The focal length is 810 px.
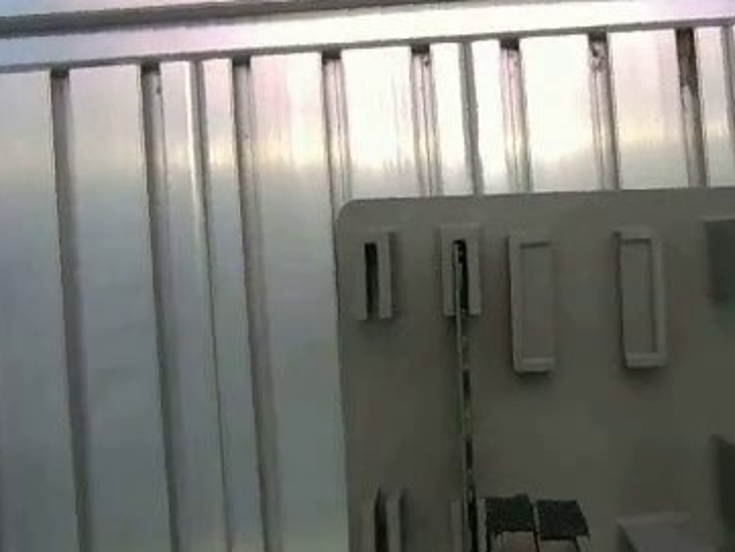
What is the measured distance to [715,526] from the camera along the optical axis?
1.113ft

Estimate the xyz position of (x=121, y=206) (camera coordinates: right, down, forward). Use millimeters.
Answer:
(-107, -31, 369)

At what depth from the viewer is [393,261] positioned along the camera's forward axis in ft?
1.120

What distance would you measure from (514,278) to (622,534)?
12.1cm

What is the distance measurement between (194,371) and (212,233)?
61mm

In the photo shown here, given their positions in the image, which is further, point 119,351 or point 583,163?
point 119,351

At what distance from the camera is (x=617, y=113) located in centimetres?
34.4

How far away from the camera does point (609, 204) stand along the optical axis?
33.8 cm

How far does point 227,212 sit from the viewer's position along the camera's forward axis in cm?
36.5

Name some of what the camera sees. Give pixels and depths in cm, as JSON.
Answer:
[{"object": "slatted metal desk", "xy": [135, 330], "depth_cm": 37.0}, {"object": "grey holder plate", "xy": [642, 473], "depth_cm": 34.1}]

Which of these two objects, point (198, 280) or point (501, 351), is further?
point (198, 280)

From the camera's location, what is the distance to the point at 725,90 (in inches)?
13.41

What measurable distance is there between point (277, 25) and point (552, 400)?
0.204m

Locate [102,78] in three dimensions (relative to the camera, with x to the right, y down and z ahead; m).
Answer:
(-0.116, -0.088, 0.368)

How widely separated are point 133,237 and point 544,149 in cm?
18.5

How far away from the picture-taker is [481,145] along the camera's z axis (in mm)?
352

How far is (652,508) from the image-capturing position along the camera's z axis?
0.342 m
